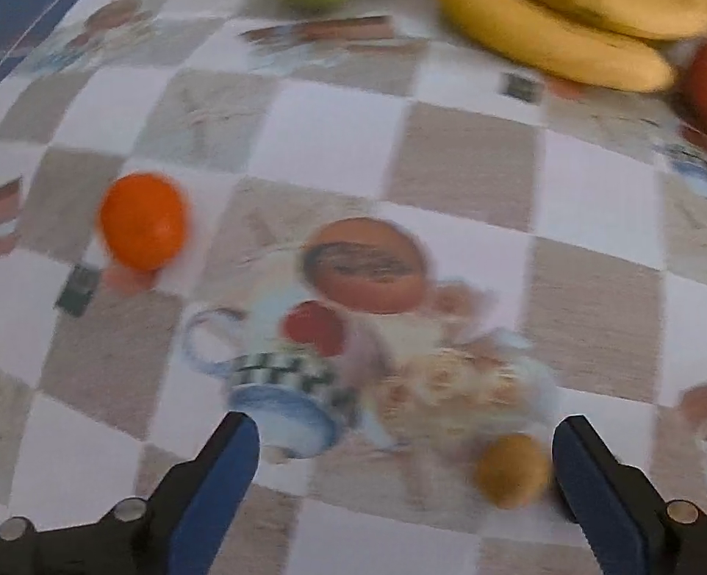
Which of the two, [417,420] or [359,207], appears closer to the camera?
[417,420]

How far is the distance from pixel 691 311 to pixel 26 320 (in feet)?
1.045

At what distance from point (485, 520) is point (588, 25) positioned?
0.251m

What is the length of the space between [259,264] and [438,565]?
13.7cm

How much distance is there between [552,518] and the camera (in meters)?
0.142

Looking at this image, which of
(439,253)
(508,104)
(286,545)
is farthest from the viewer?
(508,104)

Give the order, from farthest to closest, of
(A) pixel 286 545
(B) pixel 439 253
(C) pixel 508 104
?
(C) pixel 508 104, (B) pixel 439 253, (A) pixel 286 545

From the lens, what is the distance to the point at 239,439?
10.5 centimetres

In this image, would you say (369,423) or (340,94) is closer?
(369,423)

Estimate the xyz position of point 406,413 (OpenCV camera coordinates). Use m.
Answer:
(0.019, 0.046, 0.161)

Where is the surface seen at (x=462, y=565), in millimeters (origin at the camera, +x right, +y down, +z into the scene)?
(37, 101, 139)

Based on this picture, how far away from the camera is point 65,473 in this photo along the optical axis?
15.5cm

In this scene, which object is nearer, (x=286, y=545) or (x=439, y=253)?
(x=286, y=545)

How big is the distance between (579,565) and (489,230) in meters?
0.144

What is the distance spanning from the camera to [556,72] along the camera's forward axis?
0.213 m

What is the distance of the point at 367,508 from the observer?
0.489 ft

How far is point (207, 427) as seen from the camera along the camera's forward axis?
16.2 centimetres

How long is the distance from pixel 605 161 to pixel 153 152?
0.229m

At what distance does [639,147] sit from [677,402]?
0.135 m

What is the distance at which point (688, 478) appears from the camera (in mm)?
140

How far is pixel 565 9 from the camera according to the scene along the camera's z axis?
0.192 m

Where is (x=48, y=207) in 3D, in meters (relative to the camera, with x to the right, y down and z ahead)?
(-0.167, -0.043, 0.203)

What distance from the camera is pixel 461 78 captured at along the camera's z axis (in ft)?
0.713
